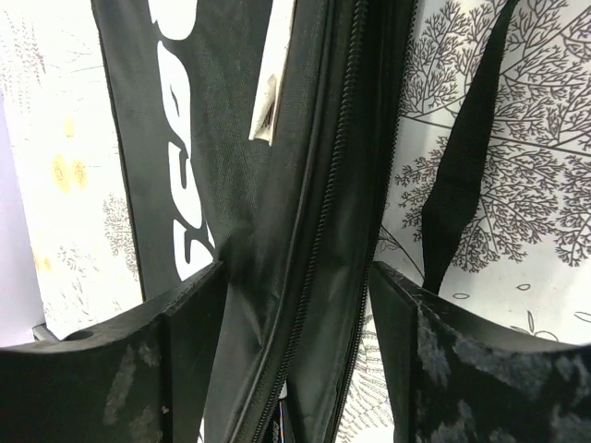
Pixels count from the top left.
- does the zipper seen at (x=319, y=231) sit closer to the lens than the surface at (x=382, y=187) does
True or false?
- true
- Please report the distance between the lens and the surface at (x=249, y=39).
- 12.4 cm
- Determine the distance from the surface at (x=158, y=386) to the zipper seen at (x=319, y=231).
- 6.4 cm
